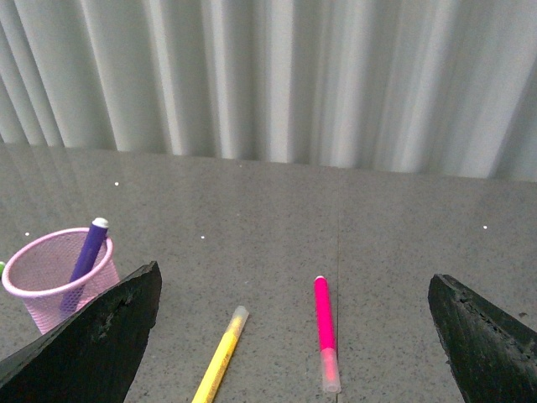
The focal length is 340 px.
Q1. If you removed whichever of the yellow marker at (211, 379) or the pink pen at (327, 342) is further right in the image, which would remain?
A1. the yellow marker

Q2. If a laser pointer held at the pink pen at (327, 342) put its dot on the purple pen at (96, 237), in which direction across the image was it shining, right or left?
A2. left

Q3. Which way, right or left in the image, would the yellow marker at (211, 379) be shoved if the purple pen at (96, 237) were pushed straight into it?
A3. right

